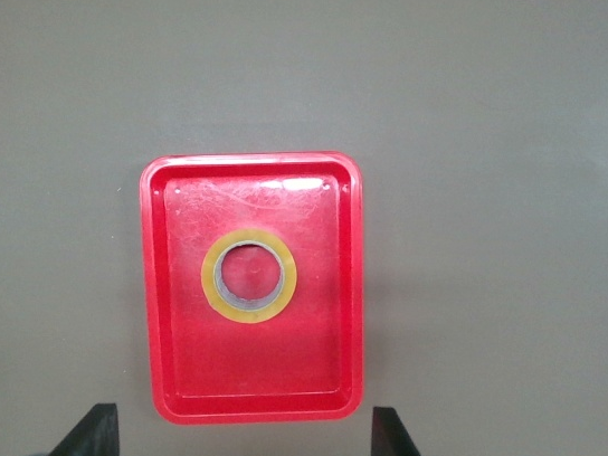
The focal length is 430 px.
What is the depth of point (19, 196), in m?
0.54
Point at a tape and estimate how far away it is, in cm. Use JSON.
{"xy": [244, 311], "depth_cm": 50.5}
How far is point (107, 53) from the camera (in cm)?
52.2
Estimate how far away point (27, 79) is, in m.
0.52
